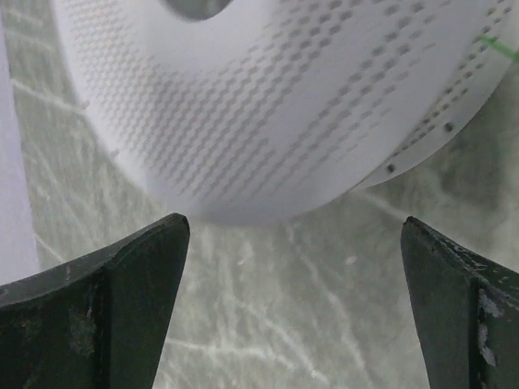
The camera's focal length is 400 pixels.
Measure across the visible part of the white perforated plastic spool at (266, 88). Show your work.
Actual span ≈ 18.3 cm
Opposite edges: (74, 88), (495, 88)
Apparent span = 495 - 74 = 421 px
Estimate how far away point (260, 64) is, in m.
0.124
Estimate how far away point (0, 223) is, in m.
0.379
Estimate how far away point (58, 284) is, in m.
0.083
